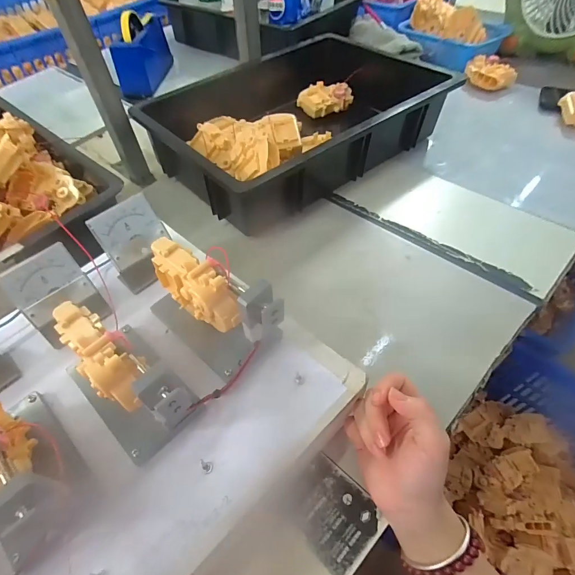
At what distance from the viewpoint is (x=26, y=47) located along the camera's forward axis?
3.042ft

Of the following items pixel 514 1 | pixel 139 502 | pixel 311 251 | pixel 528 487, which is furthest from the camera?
pixel 514 1

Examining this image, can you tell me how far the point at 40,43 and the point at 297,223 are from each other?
0.966 meters

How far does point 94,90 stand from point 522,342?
1.015 m

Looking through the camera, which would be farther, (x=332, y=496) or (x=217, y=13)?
(x=217, y=13)

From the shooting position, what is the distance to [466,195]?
1.942 ft

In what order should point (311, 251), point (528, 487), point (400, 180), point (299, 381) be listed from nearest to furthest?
point (299, 381) → point (311, 251) → point (400, 180) → point (528, 487)

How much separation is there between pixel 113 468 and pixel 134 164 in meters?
0.509

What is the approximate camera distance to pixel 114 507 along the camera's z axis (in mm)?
233

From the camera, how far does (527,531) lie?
2.245 feet

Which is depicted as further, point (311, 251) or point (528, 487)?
point (528, 487)

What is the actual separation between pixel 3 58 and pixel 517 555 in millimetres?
1605

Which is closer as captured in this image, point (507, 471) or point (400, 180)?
point (400, 180)

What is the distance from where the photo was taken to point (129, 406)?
0.766ft

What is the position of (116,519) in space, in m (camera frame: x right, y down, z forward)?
(-0.126, 0.171, 0.229)

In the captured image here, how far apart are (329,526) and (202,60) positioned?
122.4 centimetres

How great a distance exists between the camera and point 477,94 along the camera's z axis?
80.0 cm

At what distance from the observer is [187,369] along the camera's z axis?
307 mm

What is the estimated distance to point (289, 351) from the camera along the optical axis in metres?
0.317

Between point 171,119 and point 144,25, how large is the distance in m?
0.397

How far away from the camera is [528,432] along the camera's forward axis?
2.803 feet

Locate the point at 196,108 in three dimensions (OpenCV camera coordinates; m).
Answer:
(-0.159, -0.298, 0.625)

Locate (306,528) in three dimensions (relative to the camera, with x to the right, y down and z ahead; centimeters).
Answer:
(1.5, 20.9, 28.3)
